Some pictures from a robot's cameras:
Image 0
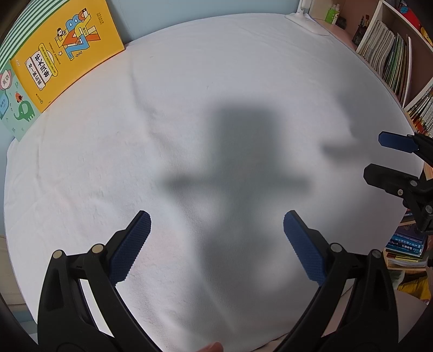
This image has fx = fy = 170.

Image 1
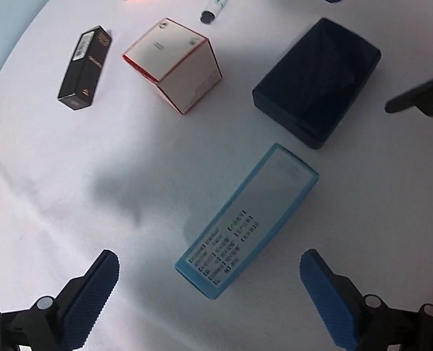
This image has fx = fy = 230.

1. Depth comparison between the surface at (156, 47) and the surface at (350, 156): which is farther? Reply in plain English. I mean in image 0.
The surface at (156, 47) is farther.
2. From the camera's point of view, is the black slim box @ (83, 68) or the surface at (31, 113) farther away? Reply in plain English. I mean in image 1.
the surface at (31, 113)
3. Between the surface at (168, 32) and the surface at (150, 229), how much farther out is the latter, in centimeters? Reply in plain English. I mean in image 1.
It's 2.6 centimeters farther away.
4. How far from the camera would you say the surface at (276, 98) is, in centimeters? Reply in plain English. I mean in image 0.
It's about 22.1 centimeters away.
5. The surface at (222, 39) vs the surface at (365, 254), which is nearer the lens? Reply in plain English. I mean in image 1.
That's the surface at (365, 254).
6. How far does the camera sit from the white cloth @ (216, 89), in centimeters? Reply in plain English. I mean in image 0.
About 22.8 centimeters from the camera.
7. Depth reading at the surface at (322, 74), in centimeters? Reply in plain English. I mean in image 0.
I'd estimate 24.5 centimeters.
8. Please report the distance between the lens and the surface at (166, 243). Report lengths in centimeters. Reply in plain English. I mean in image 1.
Depth: 13.4 centimeters.
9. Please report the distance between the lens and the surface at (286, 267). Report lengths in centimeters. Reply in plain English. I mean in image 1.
It's 11.7 centimeters away.
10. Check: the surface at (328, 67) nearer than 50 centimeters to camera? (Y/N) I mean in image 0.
Y
